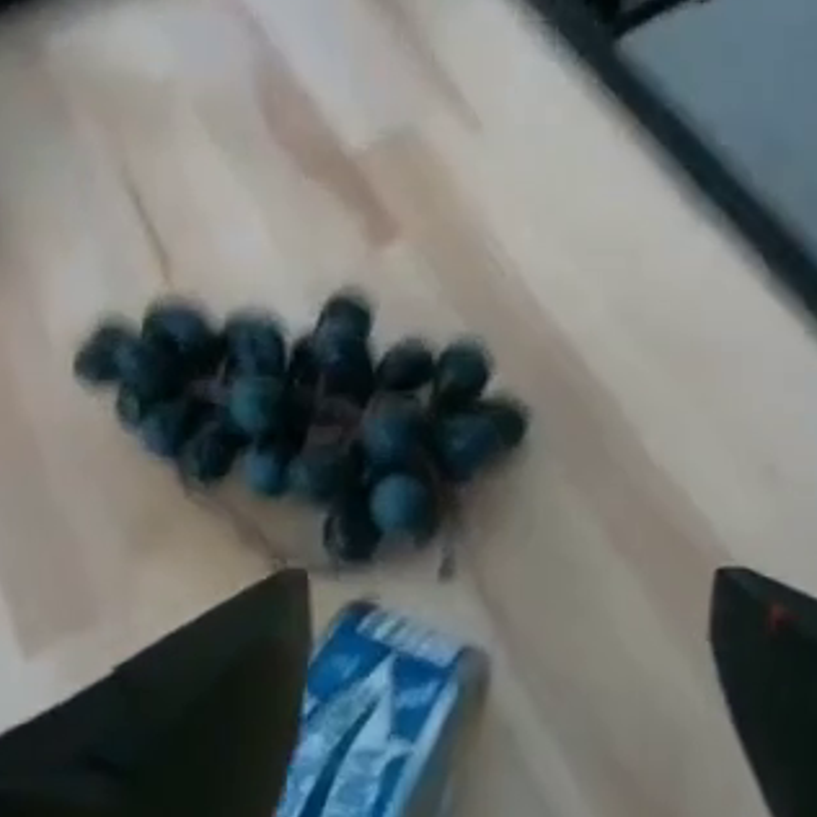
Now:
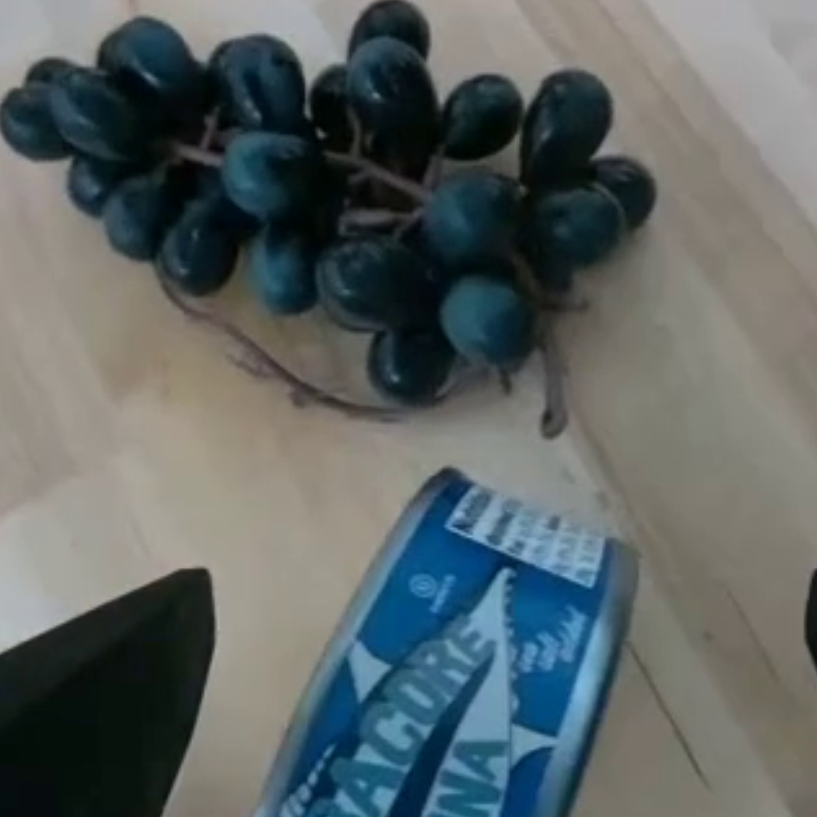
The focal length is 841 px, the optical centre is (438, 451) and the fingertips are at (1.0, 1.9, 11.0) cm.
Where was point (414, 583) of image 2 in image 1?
[333, 659]
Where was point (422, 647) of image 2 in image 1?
[336, 693]
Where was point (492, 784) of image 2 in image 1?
[372, 775]
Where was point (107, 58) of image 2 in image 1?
[151, 325]
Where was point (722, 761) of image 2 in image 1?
out of view
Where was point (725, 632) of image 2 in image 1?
[570, 721]
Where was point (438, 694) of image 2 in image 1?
[344, 719]
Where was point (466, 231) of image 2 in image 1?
[390, 443]
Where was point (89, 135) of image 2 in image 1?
[137, 376]
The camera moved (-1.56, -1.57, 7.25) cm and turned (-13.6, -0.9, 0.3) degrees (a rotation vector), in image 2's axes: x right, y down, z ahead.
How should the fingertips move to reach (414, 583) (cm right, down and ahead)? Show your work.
In image 1: (333, 659)
Lens distortion: small
With the camera's turn undone = (333, 659) rotated by (13.6, 0.9, -0.3) degrees = (350, 456)
Disparity in y = 456 - 583 = -127 px
Pixels from centre = 456 - 451 = 5 px
Depth = (focal length × move down - pixels from centre × move ahead) / disparity = (841 × (-1.57) - 5 × 7.25) / (-127) = (-1320.37 - 36.25) / (-127) = -1356.62 / (-127) = 10.7 cm
Right of the camera = (x - centre x) × depth / focal length = (414 - 438) × 10.7 / 841 = -0.3 cm
Down from the camera = (y - centre y) × depth / focal length = (583 - 451) × 10.7 / 841 = 1.7 cm
From the fingertips = (right, down, depth) - fingertips = (-0.3, 1.7, 10.7) - (1.0, 1.9, 11.0) = (-1.3, -0.2, -0.3) cm
Would closing now pinch that exact spot? yes
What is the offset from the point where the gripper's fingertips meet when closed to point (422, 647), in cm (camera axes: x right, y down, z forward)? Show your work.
In image 1: (336, 693)
Lens distortion: small
With the camera's turn undone = (336, 693) rotated by (13.6, 0.9, -0.3) degrees = (354, 487)
Disparity in y = 487 - 647 = -160 px
Pixels from centre = 487 - 451 = 36 px
Depth = (focal length × move down - pixels from centre × move ahead) / disparity = (841 × (-1.57) - 36 × 7.25) / (-160) = (-1320.37 - 261) / (-160) = -1581.37 / (-160) = 9.9 cm
Right of the camera = (x - centre x) × depth / focal length = (422 - 438) × 9.9 / 841 = -0.2 cm
Down from the camera = (y - centre y) × depth / focal length = (647 - 451) × 9.9 / 841 = 2.3 cm
From the fingertips = (right, down, depth) - fingertips = (-0.2, 2.3, 9.9) - (1.0, 1.9, 11.0) = (-1.2, 0.4, -1.1) cm
Would closing now pinch that exact spot? yes
